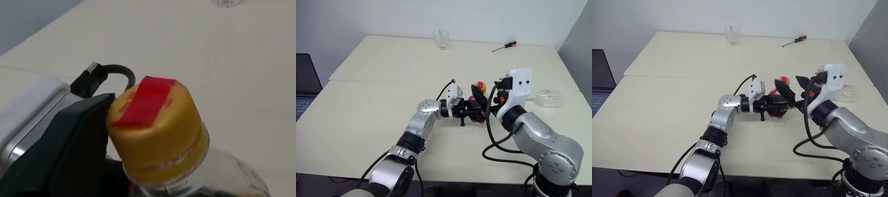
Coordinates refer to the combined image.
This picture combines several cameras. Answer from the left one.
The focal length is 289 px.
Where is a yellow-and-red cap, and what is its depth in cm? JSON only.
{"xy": [158, 128], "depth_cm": 8.1}
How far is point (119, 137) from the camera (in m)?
0.08
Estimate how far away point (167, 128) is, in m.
0.08
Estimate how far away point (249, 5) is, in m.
0.60
